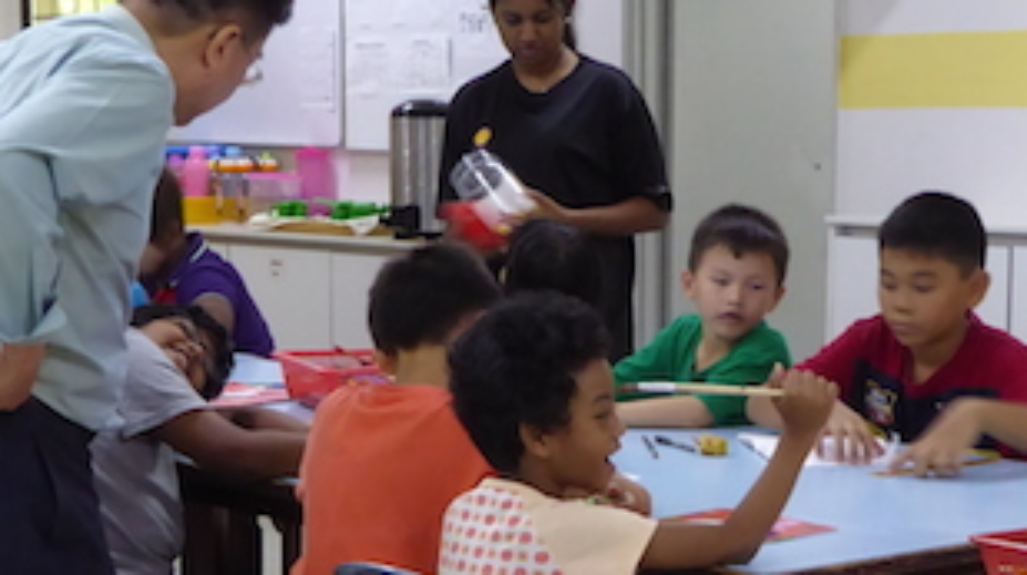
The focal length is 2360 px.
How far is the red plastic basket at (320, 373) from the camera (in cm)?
395.8
